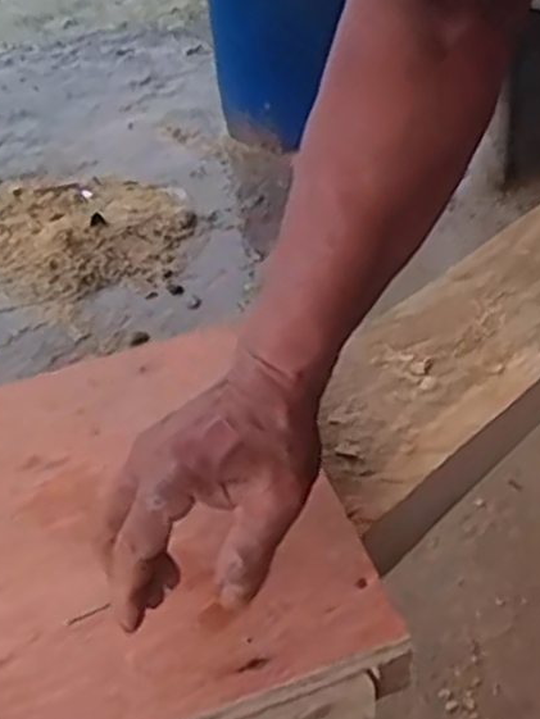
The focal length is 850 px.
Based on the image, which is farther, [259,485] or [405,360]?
[405,360]

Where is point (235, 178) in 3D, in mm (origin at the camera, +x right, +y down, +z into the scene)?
(-94, -500, 2311)

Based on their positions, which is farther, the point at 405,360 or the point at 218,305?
the point at 218,305

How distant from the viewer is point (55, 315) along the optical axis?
5.928 ft

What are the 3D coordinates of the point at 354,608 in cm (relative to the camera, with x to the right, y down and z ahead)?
(4.4, 12.7, 44.8)

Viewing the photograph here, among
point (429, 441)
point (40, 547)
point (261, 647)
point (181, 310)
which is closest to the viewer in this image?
point (261, 647)

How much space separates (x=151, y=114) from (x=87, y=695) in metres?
2.591

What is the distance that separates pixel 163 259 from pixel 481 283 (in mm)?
1327

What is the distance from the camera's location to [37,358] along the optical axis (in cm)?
170.8

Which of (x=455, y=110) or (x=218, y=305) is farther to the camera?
(x=218, y=305)

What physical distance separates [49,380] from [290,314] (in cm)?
27.2

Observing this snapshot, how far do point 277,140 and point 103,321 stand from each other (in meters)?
0.908

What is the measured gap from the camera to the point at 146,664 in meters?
0.439

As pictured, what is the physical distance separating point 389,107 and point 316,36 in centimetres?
220.1

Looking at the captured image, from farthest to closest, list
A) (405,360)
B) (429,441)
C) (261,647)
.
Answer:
1. (405,360)
2. (429,441)
3. (261,647)

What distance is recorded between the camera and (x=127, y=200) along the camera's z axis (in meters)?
2.171

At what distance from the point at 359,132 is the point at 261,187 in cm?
188.5

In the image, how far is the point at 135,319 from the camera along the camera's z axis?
181.9 centimetres

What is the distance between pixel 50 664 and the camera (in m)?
0.446

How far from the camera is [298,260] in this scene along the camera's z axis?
1.368ft

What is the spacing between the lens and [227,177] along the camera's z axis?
2.325 m

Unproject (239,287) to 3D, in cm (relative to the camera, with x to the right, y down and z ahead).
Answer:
(-6.8, -16.5, 191.1)

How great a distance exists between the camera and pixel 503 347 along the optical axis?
696mm
